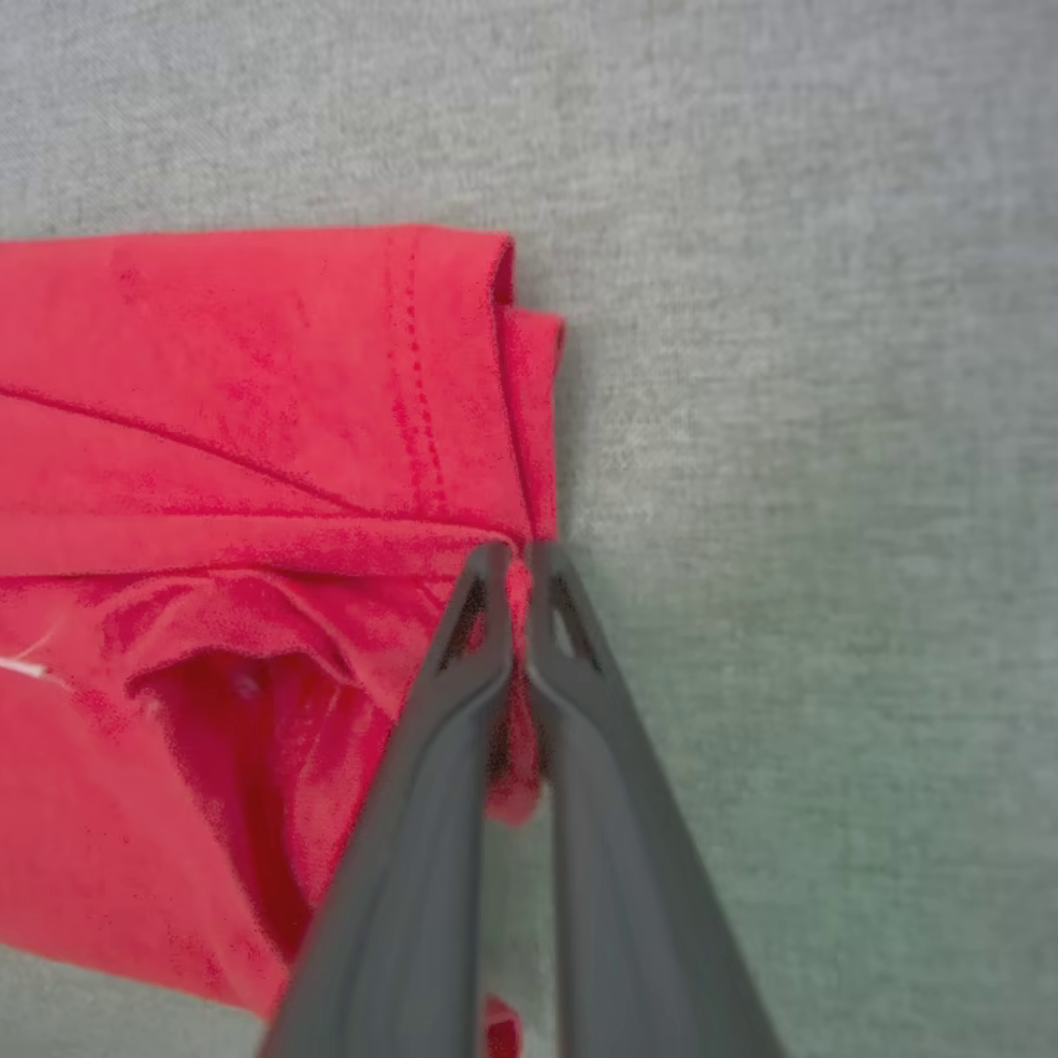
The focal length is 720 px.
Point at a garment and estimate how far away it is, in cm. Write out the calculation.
Location: (41, 504)
Edges: (63, 241), (63, 958)
Size in the image = 958 - 241 = 717 px
Real size ≈ 14.1 cm
Distance = focal length × real size / size in the image = 720 × 14.1 / 717 = 14.2 cm
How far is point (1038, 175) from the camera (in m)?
0.10
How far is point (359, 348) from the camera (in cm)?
11.2
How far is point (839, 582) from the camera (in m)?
0.10
